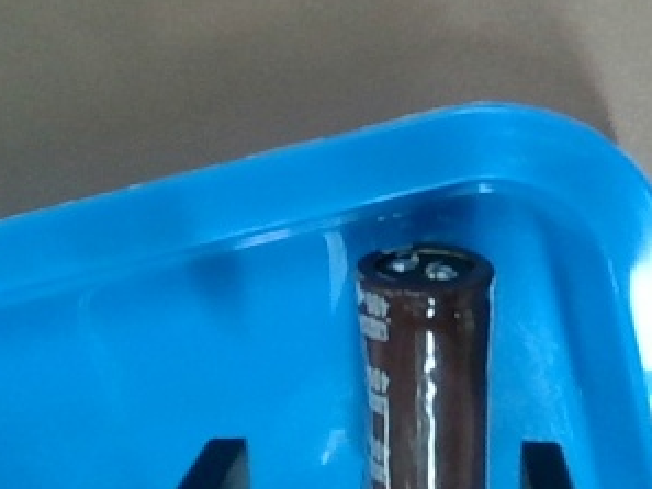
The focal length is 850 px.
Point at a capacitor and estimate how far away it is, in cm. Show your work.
Position in the image: (424, 393)
Edge pixels: (367, 399), (486, 399)
Size in the image = 486 - 367 = 119 px
True size ≈ 2.5 cm
Distance = focal length · true size / size in the image = 850 · 2.5 / 119 = 17.9 cm
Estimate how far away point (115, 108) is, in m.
0.190
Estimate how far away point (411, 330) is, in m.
0.169
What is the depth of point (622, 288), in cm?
16.3
